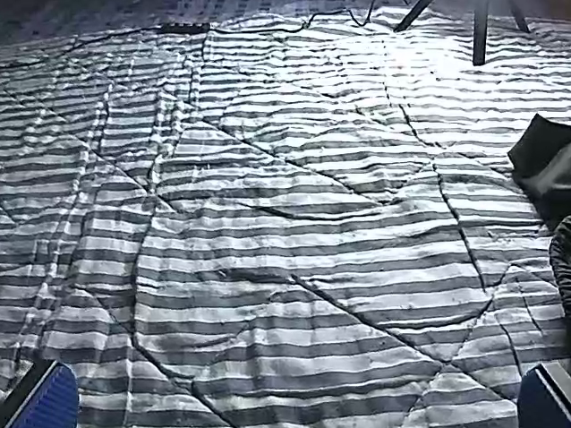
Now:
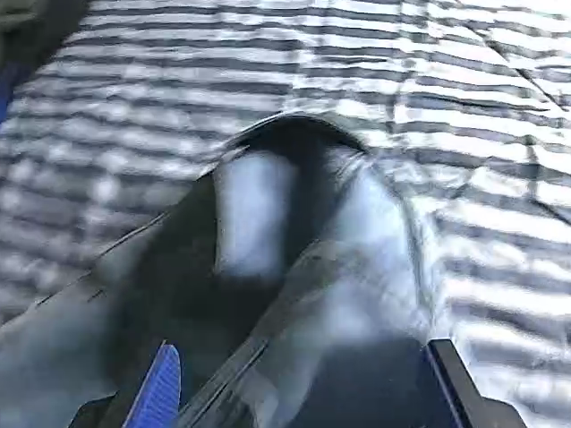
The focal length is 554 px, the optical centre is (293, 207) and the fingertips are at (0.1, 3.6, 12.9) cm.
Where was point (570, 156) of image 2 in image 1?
[283, 179]
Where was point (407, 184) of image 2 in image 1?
[163, 214]
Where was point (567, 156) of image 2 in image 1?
[281, 179]
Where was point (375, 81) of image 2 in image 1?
[136, 162]
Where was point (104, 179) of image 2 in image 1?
out of view
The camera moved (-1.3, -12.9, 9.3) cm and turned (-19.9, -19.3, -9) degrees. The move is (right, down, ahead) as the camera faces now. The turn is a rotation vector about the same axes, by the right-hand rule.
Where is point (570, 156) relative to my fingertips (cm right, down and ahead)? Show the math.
In image 1: (283, 179)
Lens distortion: large, but it mostly cancels out here
Without the rotation = (283, 179) rotated by (19.9, 19.3, 9) degrees = (507, -20)
Parallax in y = -20 - 156 = -176 px
Pixels from centre = -20 - 207 = -227 px
Depth = (focal length * move down - pixels from centre * move ahead) / parallax = (554 * (-12.9) - (-227) * 9.3) / (-176) = (-7146.6 - (-2111.1)) / (-176) = -5035.5 / (-176) = 28.6 cm
Right of the camera ~ 15.8 cm
Down from the camera ~ -2.9 cm
Offset = (right, down, depth) - fingertips = (15.8, -2.9, 28.6) - (0.1, 3.6, 12.9) = (15.7, -6.5, 15.7) cm
Between the fingers? no
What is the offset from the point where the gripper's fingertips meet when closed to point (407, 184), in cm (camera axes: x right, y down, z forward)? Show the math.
In image 1: (163, 214)
Lens distortion: small
Without the rotation = (163, 214) rotated by (19.9, 19.3, 9) degrees = (368, 9)
Parallax in y = 9 - 184 = -175 px
Pixels from centre = 9 - 207 = -198 px
Depth = (focal length * move down - pixels from centre * move ahead) / parallax = (554 * (-12.9) - (-198) * 9.3) / (-175) = (-7146.6 - (-1841.4)) / (-175) = -5305.2 / (-175) = 30.3 cm
Right of the camera ~ 6.4 cm
Down from the camera ~ -1.3 cm
Offset = (right, down, depth) - fingertips = (6.4, -1.3, 30.3) - (0.1, 3.6, 12.9) = (6.3, -4.9, 17.4) cm
Between the fingers? no
